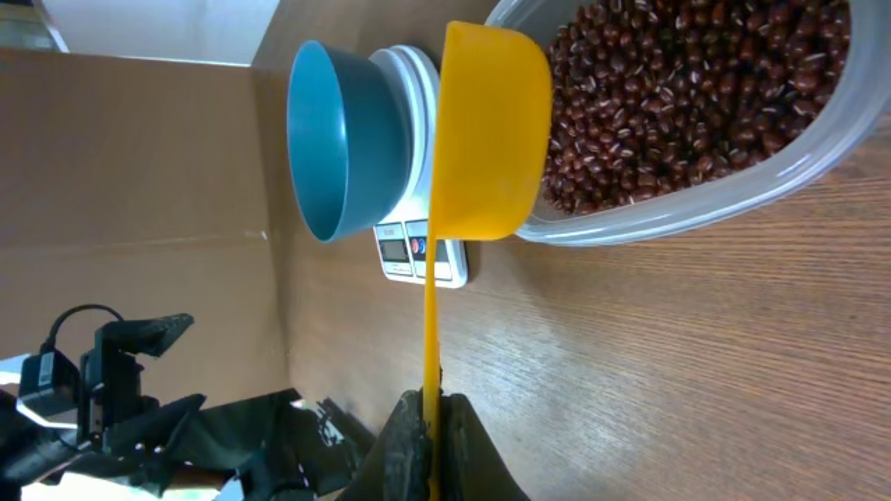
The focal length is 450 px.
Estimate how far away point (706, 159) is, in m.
0.169
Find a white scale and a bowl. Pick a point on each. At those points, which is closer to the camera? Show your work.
White scale: pixel (407, 64), depth: about 37.7 cm
Bowl: pixel (348, 120), depth: about 32.2 cm
Comparison: 32.2 < 37.7
Answer: bowl
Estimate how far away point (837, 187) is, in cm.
17.1
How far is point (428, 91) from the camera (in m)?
0.372
